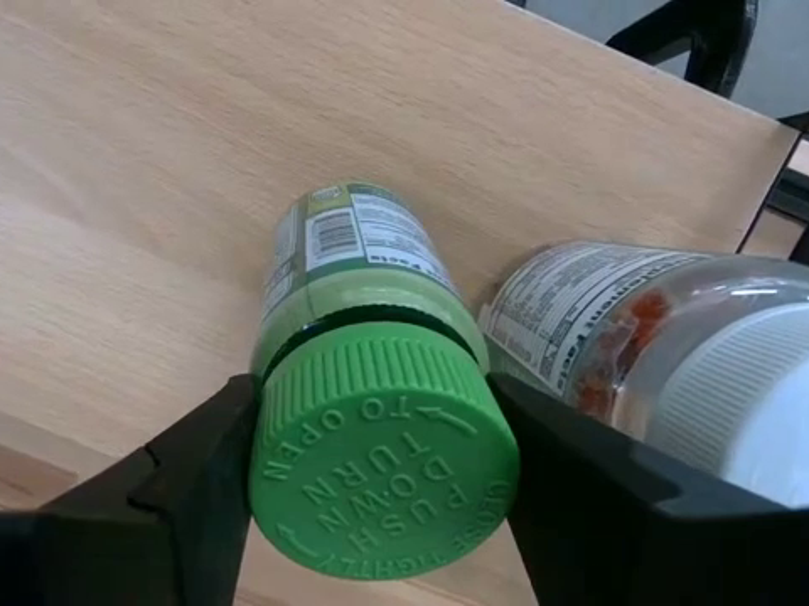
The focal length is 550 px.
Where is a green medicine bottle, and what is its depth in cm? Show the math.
Location: (385, 480)
Endpoints: (263, 380), (484, 380)
Apparent size = 484 − 263 = 221 px
True size ≈ 3.6 cm
Distance from the camera = focal length × true size / apparent size = 550 × 3.6 / 221 = 9.0 cm
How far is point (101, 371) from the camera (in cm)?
19.5
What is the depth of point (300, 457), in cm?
8.0
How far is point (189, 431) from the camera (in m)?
0.078
